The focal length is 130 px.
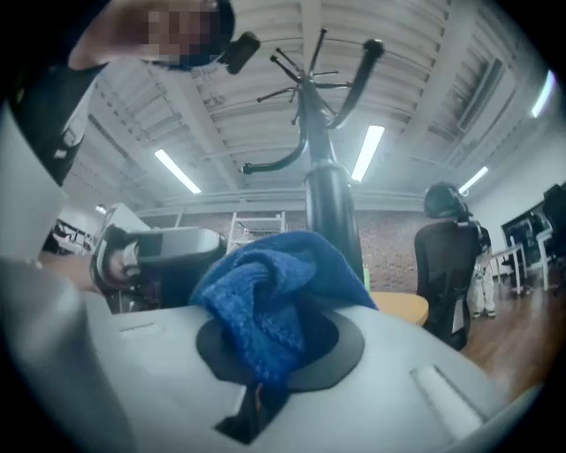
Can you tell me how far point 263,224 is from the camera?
2681 millimetres

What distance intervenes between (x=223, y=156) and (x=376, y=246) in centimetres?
367.0

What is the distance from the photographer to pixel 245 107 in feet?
5.12

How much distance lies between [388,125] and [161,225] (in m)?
6.02

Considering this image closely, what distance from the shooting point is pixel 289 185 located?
3250 mm

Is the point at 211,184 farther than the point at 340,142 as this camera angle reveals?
Yes

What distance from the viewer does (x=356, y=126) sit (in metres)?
1.74

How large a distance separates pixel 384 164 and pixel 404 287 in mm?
2760

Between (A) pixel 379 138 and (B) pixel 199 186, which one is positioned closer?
(A) pixel 379 138

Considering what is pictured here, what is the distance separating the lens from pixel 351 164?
2.48 metres

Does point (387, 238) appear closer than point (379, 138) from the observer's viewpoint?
No

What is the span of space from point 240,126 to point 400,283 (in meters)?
4.44

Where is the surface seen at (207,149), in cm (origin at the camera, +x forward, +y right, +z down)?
(186.3, -130.0, -122.6)

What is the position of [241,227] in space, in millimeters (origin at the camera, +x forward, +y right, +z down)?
(3002, -1017, 90)

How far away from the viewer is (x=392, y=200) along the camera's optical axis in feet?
9.38

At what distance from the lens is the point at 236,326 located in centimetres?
6.3

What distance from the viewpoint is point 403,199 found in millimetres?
2630
